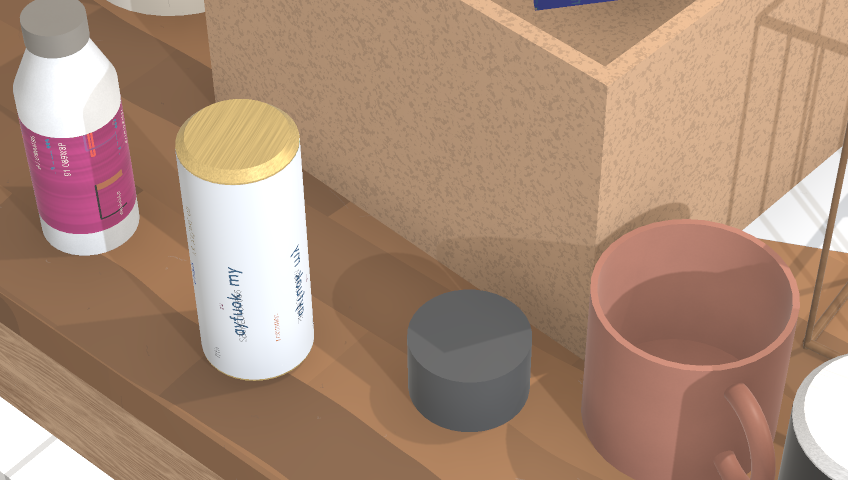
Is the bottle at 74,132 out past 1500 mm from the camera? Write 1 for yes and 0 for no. 0
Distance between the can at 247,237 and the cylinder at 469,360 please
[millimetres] 115
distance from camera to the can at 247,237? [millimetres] 822
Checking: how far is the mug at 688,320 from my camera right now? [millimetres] 894
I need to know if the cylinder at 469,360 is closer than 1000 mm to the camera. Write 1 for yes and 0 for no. 1
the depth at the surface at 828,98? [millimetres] 957
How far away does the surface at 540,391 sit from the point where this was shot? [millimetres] 888
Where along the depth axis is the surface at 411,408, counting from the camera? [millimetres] 881
